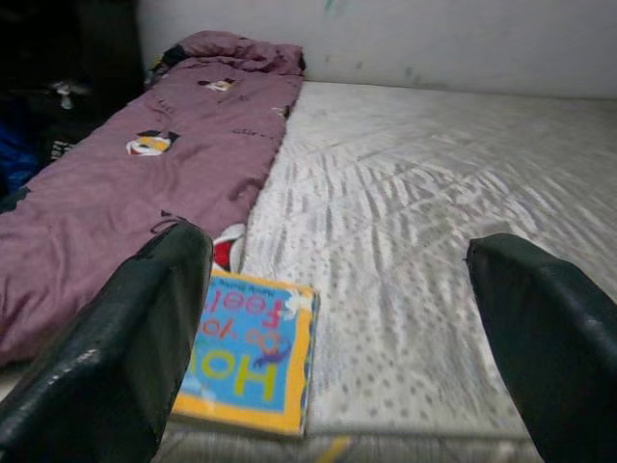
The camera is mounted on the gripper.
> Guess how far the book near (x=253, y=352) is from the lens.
38.9 centimetres
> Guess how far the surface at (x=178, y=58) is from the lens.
134.8 centimetres
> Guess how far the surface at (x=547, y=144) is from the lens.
100.8 centimetres
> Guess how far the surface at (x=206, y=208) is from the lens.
59.4 centimetres
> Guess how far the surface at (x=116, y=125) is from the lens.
90.4 centimetres
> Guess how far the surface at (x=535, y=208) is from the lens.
70.7 centimetres
